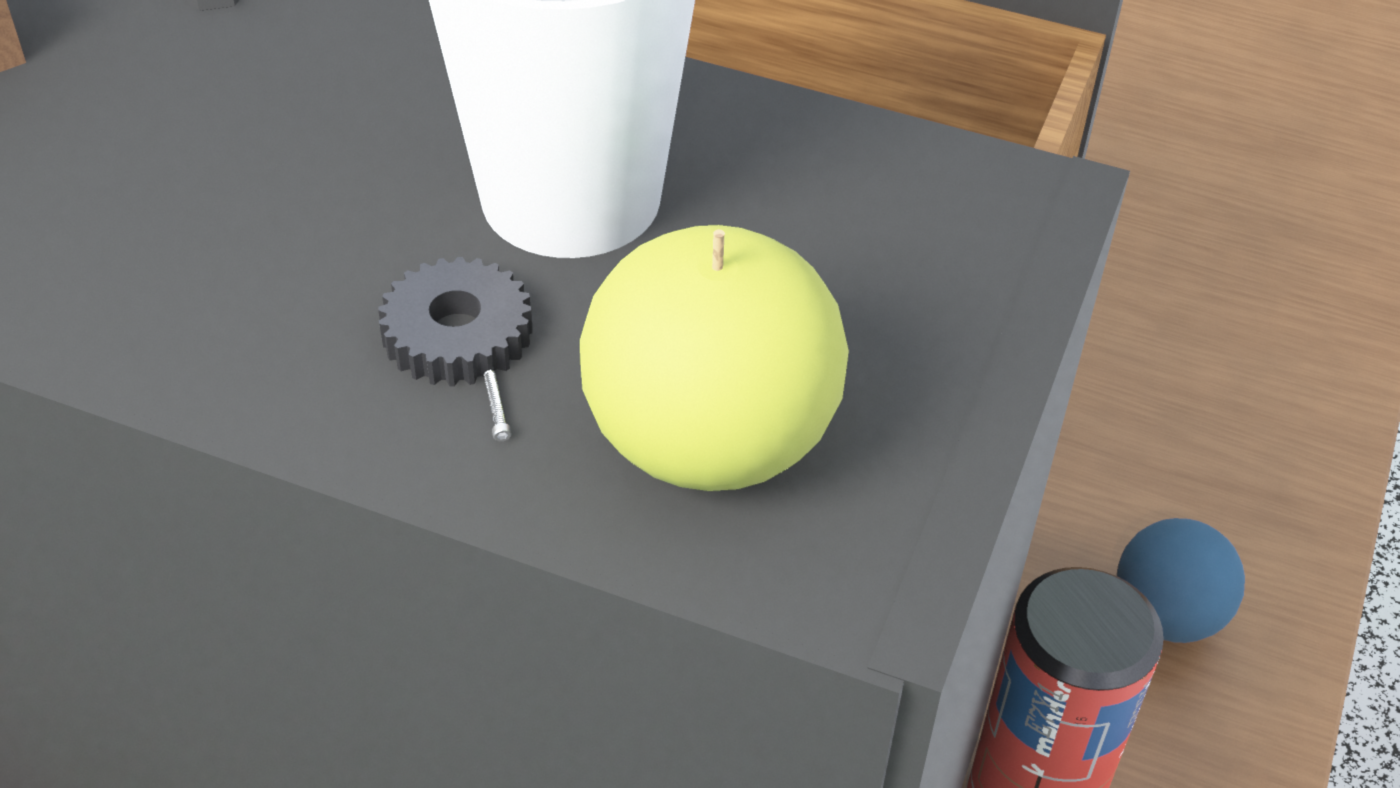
What is the distance between the camera and the gear @ <459, 344>? 438 millimeters
Is the ball @ <1185, 576> nearer the camera than pixel <1081, 394>, or is it the reverse? the ball @ <1185, 576>
Say how far the gear @ <459, 344> is from pixel <533, 97>. 65 millimeters
Determine whether pixel <533, 97> is positioned farther from the camera than pixel <102, 767>. no
How far would I have to move to get from the bolt @ <500, 424> to pixel <1081, 394> in a straight line? 508 millimeters
Could you estimate how far pixel <1057, 747> is from the camera? 627 millimeters
Depth ordering question: pixel <1052, 687> in front of the bolt @ <500, 424> relative to the camera? no
which of pixel <984, 786> and pixel <180, 746> does the camera see from farther away pixel <984, 786>
